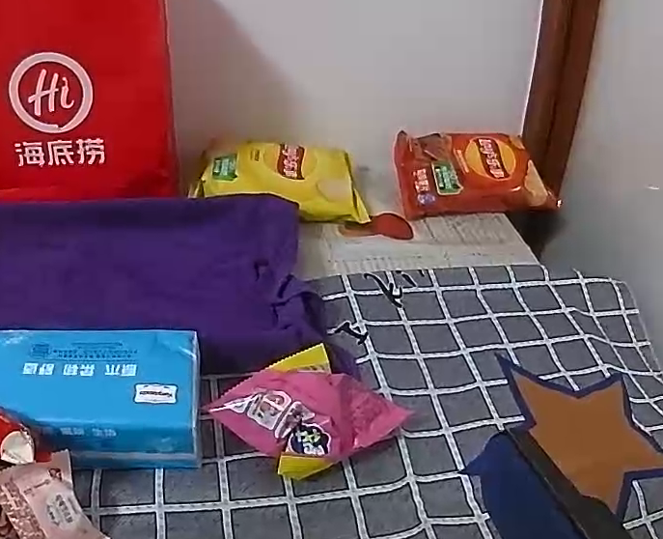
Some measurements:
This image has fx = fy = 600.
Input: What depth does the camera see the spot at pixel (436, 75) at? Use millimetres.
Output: 706 millimetres
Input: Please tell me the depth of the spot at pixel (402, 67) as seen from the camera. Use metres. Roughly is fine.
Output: 0.69 metres
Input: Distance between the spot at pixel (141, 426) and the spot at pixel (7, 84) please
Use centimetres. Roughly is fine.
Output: 37 centimetres
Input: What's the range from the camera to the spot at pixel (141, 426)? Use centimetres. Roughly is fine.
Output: 34 centimetres
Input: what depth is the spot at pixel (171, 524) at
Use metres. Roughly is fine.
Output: 0.35 metres
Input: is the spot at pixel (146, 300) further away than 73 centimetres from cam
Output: no
